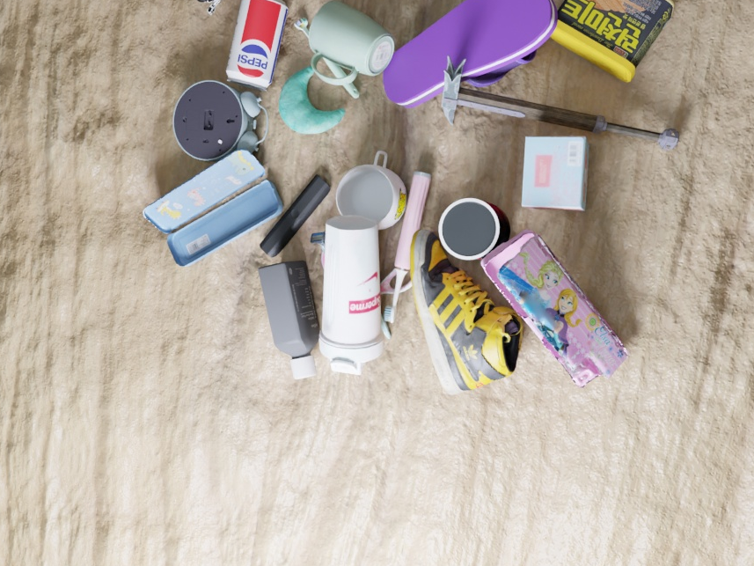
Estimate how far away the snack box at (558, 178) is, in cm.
107.6
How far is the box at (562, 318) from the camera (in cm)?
105.1
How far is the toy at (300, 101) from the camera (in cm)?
121.8
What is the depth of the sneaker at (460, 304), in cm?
112.3
